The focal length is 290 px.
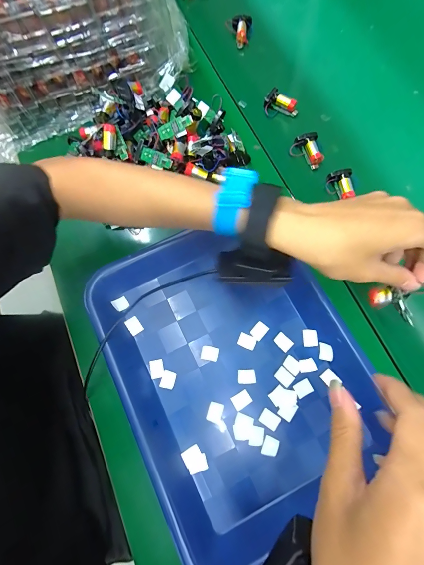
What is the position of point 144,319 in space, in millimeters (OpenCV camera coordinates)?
(-84, 45, 354)

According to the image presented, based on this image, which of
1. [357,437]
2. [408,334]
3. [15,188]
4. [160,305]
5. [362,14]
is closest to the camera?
[357,437]

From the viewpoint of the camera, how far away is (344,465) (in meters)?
0.17

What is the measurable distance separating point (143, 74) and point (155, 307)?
0.34 m

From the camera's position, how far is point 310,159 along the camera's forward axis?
41.0cm

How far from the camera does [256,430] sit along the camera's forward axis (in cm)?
31.5

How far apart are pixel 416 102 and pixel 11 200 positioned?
561 mm

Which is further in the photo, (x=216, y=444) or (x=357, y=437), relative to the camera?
(x=216, y=444)

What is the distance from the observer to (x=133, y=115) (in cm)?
37.9

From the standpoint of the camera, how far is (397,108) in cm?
44.5

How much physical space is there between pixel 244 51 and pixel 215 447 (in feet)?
2.00

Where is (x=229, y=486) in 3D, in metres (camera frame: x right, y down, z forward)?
(0.018, 0.217, 0.306)

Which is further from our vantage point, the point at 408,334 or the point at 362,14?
the point at 362,14

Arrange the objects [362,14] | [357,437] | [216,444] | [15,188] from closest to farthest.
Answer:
1. [357,437]
2. [15,188]
3. [216,444]
4. [362,14]

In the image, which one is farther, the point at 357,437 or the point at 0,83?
the point at 0,83

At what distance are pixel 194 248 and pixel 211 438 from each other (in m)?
0.22

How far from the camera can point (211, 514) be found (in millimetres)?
298

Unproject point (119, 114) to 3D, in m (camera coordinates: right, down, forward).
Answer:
(-0.120, -0.219, 0.374)

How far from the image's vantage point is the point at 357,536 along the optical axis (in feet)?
0.46

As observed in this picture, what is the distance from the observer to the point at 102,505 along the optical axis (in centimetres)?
33.1

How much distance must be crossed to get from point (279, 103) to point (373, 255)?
0.33 metres

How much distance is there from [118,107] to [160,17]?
11.8 cm

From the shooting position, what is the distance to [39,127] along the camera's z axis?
437 mm
